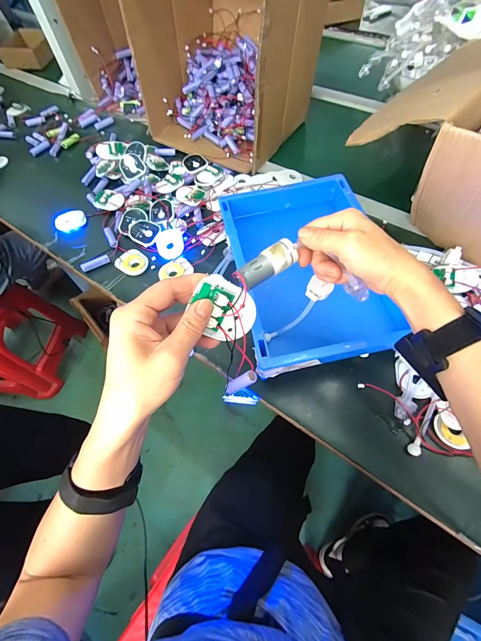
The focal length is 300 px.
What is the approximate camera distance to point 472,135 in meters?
0.384

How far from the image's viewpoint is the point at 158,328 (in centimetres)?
24.3

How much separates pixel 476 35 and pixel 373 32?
66.2 centimetres

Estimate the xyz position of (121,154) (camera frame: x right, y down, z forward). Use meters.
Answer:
(-0.262, -0.367, 0.661)

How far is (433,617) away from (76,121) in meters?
1.300

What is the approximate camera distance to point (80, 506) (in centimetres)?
23.6

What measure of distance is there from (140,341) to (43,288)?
164.4cm

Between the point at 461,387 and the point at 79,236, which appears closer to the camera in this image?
the point at 461,387

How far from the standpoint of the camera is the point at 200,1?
67.8cm

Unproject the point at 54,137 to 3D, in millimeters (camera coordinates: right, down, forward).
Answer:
(-487, -477, 779)

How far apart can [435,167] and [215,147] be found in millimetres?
468

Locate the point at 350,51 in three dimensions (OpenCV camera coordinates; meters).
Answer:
(0.411, -1.006, 1.115)

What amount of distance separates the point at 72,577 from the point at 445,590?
0.581 meters

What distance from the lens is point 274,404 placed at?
1.340 feet

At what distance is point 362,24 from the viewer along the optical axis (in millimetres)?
1097

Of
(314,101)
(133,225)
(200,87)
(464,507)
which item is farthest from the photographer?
(314,101)

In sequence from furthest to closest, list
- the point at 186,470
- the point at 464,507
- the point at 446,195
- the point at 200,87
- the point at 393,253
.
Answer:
the point at 186,470 → the point at 200,87 → the point at 446,195 → the point at 464,507 → the point at 393,253

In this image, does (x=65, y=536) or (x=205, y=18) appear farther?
(x=205, y=18)

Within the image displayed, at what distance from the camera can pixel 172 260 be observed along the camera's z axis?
537 mm

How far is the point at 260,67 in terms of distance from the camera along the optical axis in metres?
0.487

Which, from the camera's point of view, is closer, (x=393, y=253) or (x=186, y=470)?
(x=393, y=253)

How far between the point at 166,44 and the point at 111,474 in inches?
33.20

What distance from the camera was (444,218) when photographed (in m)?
0.472
